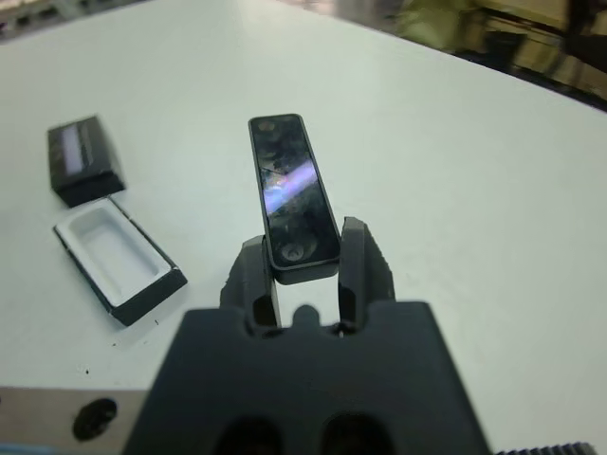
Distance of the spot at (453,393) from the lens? 1.8 inches
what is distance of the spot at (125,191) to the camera 10.7 inches
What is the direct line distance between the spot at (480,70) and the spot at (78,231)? 22.2 inches
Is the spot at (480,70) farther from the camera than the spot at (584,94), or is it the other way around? the spot at (584,94)
